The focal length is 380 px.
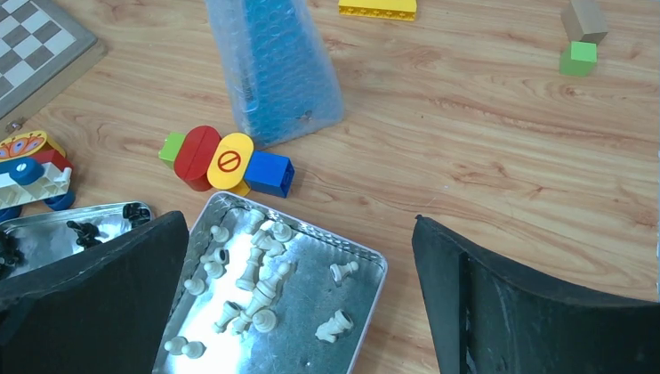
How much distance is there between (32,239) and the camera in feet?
1.29

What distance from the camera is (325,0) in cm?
49.2

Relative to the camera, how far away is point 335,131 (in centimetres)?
41.7

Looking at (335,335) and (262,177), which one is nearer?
(335,335)

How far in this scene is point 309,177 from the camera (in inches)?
15.70

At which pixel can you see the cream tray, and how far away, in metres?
[299, 225], 0.356 metres

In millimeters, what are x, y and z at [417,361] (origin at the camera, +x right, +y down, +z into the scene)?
(74, 146, 328)

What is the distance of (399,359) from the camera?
32.9 centimetres

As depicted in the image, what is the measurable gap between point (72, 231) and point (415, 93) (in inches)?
15.79

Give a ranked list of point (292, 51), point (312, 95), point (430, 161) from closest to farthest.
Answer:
point (292, 51), point (312, 95), point (430, 161)

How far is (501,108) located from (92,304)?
0.42 metres

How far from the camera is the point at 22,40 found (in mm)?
476

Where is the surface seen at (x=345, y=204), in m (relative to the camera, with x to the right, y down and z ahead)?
(0.015, 0.017, 0.385)

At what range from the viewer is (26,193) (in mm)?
383

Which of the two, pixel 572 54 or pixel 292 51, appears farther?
pixel 572 54

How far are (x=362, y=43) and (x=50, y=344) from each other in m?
0.45

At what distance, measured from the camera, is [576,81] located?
419 mm

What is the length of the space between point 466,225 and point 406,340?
0.393ft
